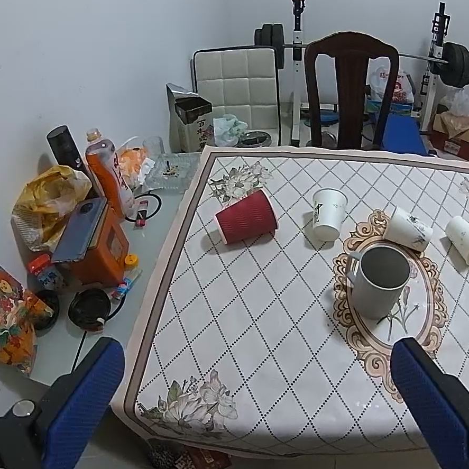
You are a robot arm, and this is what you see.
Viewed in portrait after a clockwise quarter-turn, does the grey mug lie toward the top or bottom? bottom
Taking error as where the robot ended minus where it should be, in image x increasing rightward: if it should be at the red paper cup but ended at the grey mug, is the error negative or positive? positive
